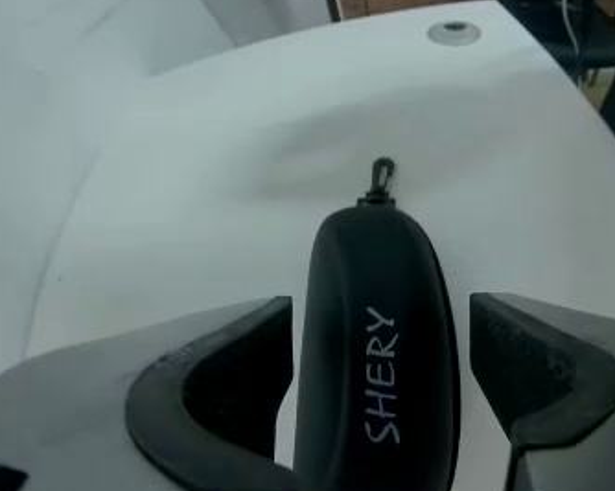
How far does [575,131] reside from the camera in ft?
0.484

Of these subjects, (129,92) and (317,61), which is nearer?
(317,61)

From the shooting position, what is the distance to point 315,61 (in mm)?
286

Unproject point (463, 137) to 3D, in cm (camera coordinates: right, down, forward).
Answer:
(12.3, -8.3, 18.6)

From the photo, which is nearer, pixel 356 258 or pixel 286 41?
pixel 356 258

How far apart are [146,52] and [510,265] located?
2.017ft

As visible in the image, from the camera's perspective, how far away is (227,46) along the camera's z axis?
2.061 feet

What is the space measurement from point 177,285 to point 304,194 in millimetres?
126

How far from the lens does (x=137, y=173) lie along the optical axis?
1.014 feet

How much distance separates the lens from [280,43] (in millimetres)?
331

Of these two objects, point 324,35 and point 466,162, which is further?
point 324,35

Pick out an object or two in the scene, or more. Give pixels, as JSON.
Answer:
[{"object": "glasses case", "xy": [376, 401]}]

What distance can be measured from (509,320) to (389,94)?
0.752 feet

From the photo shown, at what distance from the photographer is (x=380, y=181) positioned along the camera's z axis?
0.650ft

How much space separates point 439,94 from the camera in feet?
0.687

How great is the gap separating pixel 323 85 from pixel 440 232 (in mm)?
203

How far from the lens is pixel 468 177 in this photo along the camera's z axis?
174 millimetres

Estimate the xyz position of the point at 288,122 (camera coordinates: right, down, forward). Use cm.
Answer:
(-2.3, -11.9, 25.9)
